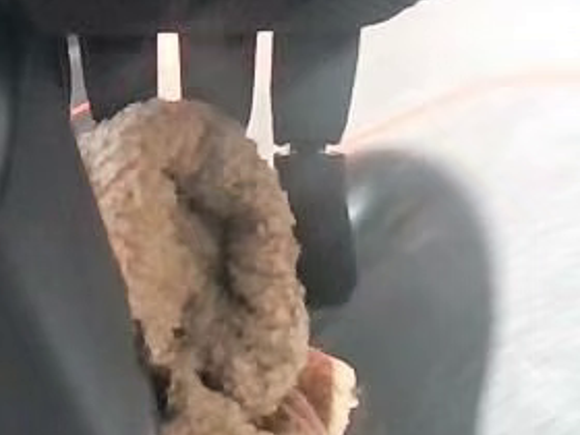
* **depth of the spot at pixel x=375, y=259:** 0.186 meters
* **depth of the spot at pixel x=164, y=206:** 0.094 meters
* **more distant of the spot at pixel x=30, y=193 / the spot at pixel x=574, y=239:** The spot at pixel x=574, y=239
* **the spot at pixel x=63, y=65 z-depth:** 0.069 meters
